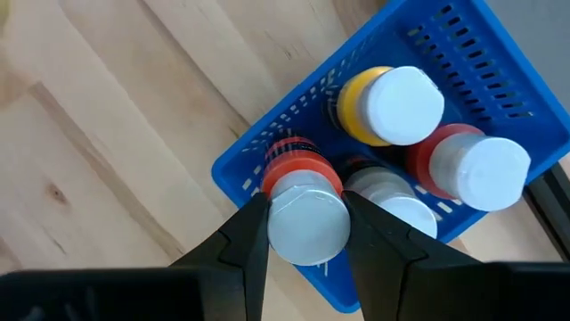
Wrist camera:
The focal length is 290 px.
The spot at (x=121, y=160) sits 21.0 cm from the camera.
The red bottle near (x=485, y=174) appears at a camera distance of 10.2 cm.
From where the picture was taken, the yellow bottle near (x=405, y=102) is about 9.9 cm away.
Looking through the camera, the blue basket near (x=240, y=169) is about 16.3 cm away.
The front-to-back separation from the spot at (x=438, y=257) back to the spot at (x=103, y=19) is 13.2 cm.
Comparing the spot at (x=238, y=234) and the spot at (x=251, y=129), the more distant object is the spot at (x=251, y=129).
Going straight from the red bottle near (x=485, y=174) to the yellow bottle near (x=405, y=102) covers 3.9 cm.
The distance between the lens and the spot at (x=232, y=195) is 15.3 cm.
